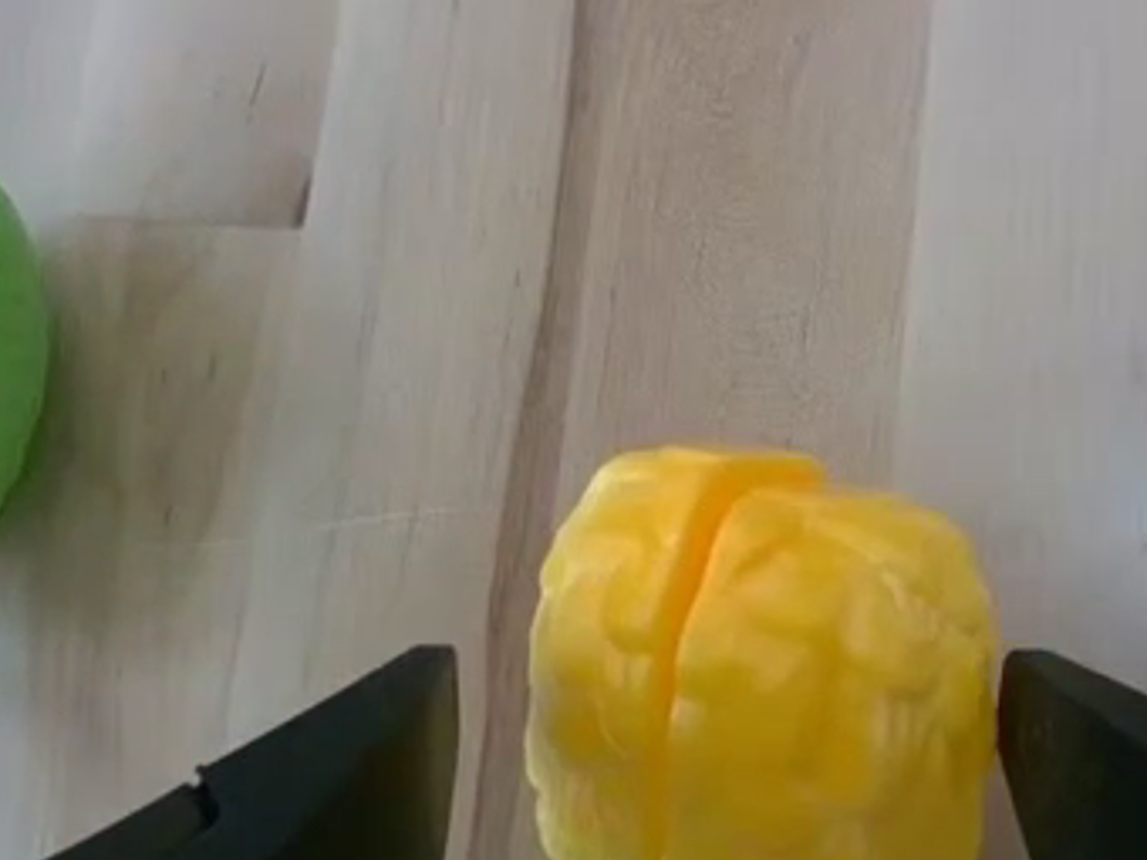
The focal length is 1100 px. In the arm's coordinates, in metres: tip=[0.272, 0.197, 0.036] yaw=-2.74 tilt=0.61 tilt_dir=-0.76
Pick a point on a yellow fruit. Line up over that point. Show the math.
Yellow fruit: at (764, 672)
Spot straight below the gripper: (734, 691)
Offset right in the picture ~ 0.005 m
Offset up in the picture ~ 0.001 m
Picture right, in the arm's axes = (cos(yaw), sin(yaw)) = (cos(-2.74), sin(-2.74)) = (-0.920, -0.391)
Picture up, in the arm's axes = (-sin(yaw), cos(yaw)) = (0.391, -0.920)
Move = offset right * picture right + offset up * picture up = 0.005 * (-0.920, -0.391) + 0.001 * (0.391, -0.920) = (-0.004, -0.003) m
New position = tip + move = (0.272, 0.197) + (-0.004, -0.003) = (0.268, 0.194) m
Distance to move = sqrt((-0.004)**2 + (-0.003)**2) = 0.005 m
Lined up before the move (within 0.02 m)? 0.005 < 0.02, so yes
